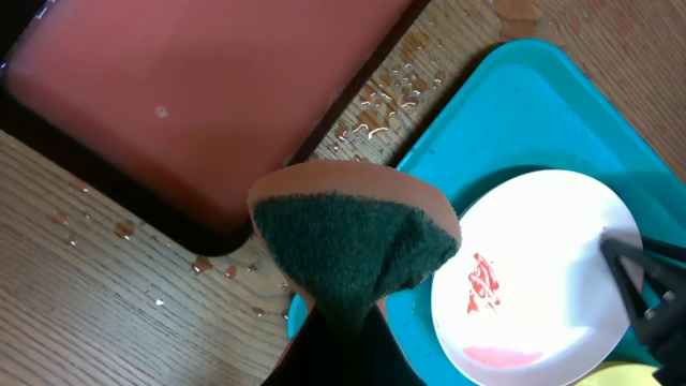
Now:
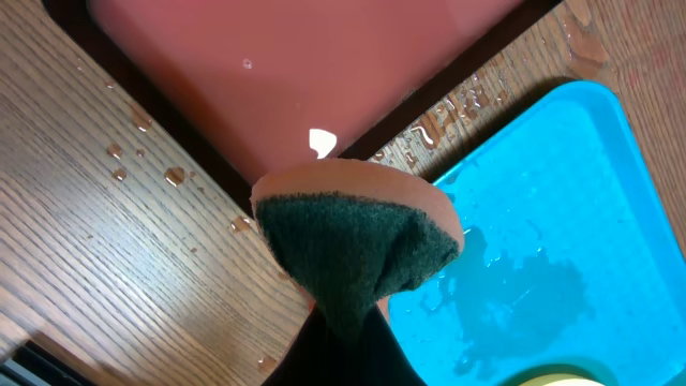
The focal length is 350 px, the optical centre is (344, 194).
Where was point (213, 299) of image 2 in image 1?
[192, 350]
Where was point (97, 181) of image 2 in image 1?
[49, 251]
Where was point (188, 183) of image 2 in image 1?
[139, 234]
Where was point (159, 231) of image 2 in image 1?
[121, 288]
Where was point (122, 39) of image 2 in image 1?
[43, 108]
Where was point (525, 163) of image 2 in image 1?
[485, 138]
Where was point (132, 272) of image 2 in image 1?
[102, 337]
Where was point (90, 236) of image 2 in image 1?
[53, 308]
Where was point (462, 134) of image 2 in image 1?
[408, 124]
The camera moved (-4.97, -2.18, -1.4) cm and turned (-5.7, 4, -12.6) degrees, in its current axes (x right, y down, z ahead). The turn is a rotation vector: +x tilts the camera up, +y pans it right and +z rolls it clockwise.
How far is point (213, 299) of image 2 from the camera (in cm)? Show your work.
In image 1: (192, 350)
Lens distortion: small
Corrected for the turn = (192, 350) rotated by (5.7, -4, 12.6) degrees = (141, 276)
Disparity in x = 141 - 213 = -72 px
Pixels from centre = 141 - 344 = -203 px
Depth = (focal length * move right - pixels from centre * move ahead) / disparity = (350 * (-4.97) - (-203) * (-1.4)) / (-72) = (-1739.5 - 284.2) / (-72) = -2023.7 / (-72) = 28.1 cm
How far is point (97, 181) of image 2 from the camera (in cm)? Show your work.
In image 1: (49, 251)
Lens distortion: small
Corrected for the turn = (49, 251) rotated by (5.7, -4, 12.6) degrees = (3, 146)
Disparity in x = 3 - 97 = -94 px
Pixels from centre = 3 - 344 = -341 px
Depth = (focal length * move right - pixels from centre * move ahead) / disparity = (350 * (-4.97) - (-341) * (-1.4)) / (-94) = (-1739.5 - 477.4) / (-94) = -2216.9 / (-94) = 23.6 cm
